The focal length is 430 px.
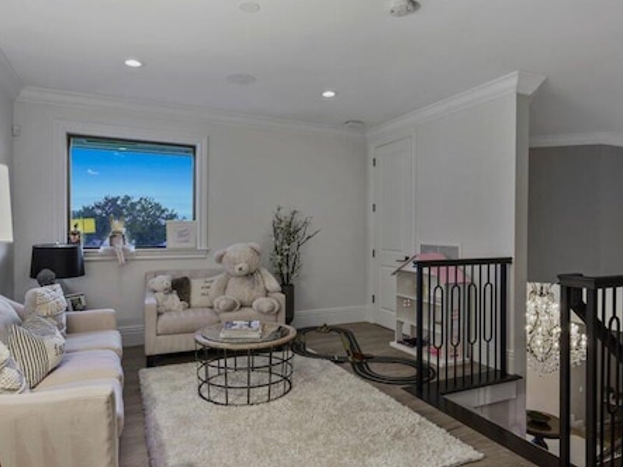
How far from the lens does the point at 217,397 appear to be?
329 cm

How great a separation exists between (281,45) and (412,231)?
8.74 feet

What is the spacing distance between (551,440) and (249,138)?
17.0 ft

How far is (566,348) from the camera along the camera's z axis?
215 cm

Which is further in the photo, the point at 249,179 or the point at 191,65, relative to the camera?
the point at 249,179

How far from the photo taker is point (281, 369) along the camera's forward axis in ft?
12.6

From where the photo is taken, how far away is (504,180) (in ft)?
12.3

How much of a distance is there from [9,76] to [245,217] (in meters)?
2.49

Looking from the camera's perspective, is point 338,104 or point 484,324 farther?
point 338,104

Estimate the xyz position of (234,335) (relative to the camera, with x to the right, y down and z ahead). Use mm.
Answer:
(-544, 738, 3215)

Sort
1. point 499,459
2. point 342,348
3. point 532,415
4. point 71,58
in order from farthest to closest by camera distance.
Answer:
point 532,415
point 342,348
point 71,58
point 499,459

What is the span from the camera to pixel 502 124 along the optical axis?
3755mm

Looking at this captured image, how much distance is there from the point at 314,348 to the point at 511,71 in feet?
10.6

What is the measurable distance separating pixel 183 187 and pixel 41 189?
1.32 meters

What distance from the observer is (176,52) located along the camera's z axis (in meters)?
3.45

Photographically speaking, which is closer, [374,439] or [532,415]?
[374,439]

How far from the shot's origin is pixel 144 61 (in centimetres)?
365

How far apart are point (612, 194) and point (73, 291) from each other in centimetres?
662

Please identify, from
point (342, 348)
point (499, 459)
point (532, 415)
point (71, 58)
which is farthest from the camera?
point (532, 415)

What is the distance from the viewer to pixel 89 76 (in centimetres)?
408

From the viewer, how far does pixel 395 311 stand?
4875 mm

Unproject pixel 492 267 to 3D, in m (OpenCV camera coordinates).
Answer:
(1.69, 0.32, 3.87)

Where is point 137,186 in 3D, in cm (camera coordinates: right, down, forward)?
(-189, -52, 500)
